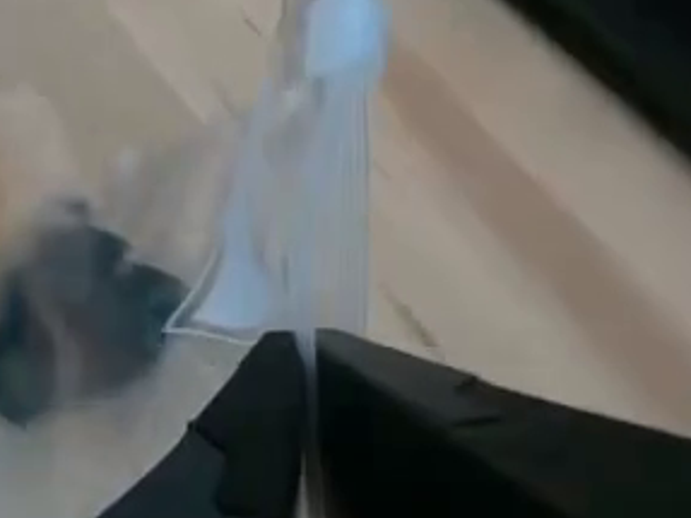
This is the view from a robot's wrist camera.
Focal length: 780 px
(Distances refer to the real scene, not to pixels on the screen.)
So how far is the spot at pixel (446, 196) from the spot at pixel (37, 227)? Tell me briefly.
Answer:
Estimated: 132 mm.
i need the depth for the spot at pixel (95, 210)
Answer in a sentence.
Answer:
I'd estimate 236 mm.
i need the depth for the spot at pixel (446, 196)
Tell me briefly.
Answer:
264 mm from the camera.
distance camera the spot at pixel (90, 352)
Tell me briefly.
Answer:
Close to 211 mm.
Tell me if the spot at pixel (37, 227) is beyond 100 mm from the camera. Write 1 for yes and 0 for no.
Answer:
1
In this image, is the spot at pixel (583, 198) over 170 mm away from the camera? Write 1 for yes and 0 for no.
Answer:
1
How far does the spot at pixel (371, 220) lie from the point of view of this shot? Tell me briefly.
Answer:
Close to 253 mm.
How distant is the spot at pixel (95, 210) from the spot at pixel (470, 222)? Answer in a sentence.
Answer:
They're about 120 mm apart.
